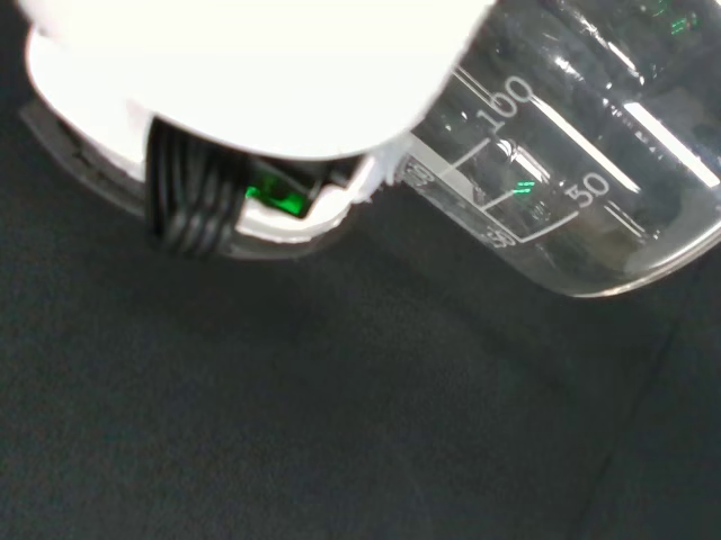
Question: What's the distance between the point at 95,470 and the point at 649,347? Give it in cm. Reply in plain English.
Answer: As the crow flies, the point at 95,470 to the point at 649,347 is 24.5 cm.

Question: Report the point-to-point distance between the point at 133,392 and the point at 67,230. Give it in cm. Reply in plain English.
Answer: The vector from the point at 133,392 to the point at 67,230 has a length of 5.8 cm.

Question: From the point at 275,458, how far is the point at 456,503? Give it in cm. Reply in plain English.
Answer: The point at 456,503 lies at a distance from the point at 275,458 of about 8.3 cm.

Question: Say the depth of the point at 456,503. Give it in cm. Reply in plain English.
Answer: Seen from the camera, the point at 456,503 lies at a depth of 28.8 cm.

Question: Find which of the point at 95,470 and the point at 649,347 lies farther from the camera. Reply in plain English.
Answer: From the camera's viewpoint, the farther of the point at 95,470 and the point at 649,347 is the point at 649,347.

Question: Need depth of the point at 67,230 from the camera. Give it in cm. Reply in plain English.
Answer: The camera's distance to the point at 67,230 comes out to 22.4 cm.

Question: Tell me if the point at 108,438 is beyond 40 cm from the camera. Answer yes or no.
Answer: No

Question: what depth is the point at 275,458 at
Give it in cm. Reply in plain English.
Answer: The image puts the point at 275,458 at a depth of 25.5 cm.

